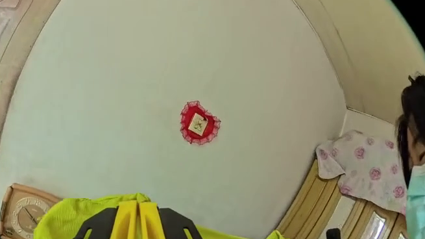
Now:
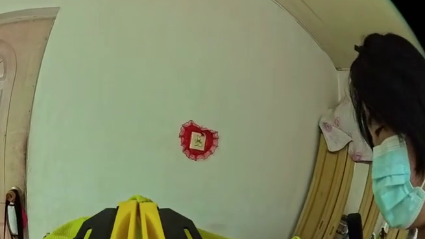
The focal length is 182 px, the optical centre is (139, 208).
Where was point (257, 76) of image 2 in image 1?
[274, 82]
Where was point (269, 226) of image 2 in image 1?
[244, 231]
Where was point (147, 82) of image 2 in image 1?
[164, 49]
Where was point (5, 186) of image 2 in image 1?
out of view
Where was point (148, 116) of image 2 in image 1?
[155, 83]
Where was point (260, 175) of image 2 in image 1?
[249, 177]
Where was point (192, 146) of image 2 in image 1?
[191, 128]
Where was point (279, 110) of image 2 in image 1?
[284, 122]
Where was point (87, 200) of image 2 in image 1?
[65, 155]
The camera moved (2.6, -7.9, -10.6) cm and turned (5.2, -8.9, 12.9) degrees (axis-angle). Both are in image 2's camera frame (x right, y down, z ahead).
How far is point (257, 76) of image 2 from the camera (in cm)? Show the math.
Match in image 1: (274, 82)
Lens distortion: too large to triangulate
Estimated depth ≈ 101.1 cm
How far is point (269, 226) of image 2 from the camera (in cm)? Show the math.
Match in image 1: (244, 231)
Lens distortion: too large to triangulate
Estimated depth ≈ 150.0 cm
